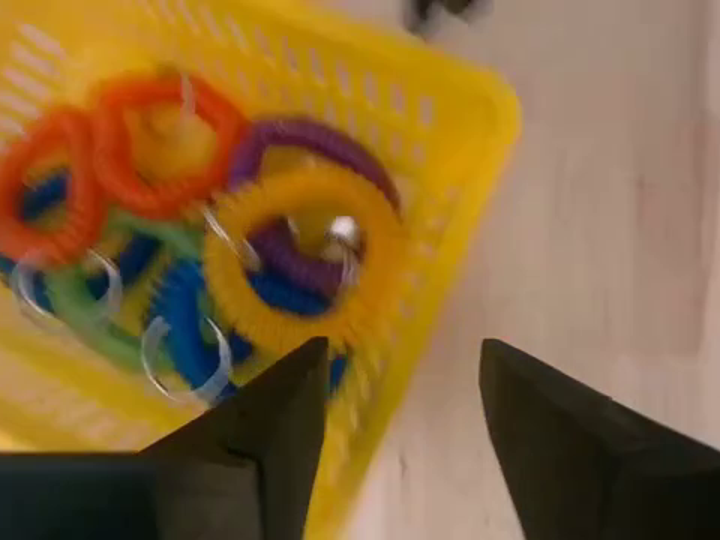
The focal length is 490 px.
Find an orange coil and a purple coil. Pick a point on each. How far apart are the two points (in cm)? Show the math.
Orange coil: at (57, 246), depth ≈ 14.1 cm
Purple coil: at (300, 132), depth ≈ 13.6 cm
Offset in the image plane ≈ 7.9 cm
Depth offset = 14.1 − 13.6 = 0.5 cm
Distance = √(offset in the image plane² + depth offset²) = √(7.9² + 0.5²) = 7.9 cm
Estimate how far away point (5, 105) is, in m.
0.162
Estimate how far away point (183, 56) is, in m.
0.157
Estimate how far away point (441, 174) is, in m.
0.146
